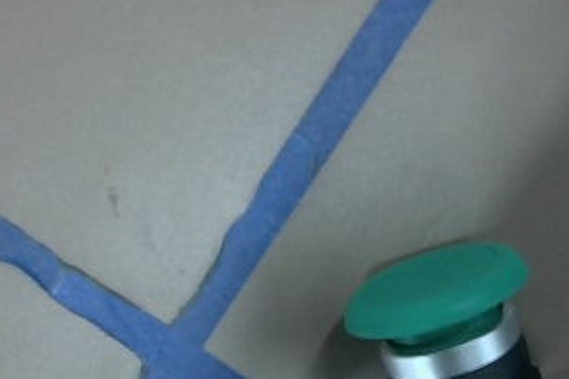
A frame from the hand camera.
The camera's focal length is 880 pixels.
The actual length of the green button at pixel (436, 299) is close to 3.9 centimetres.
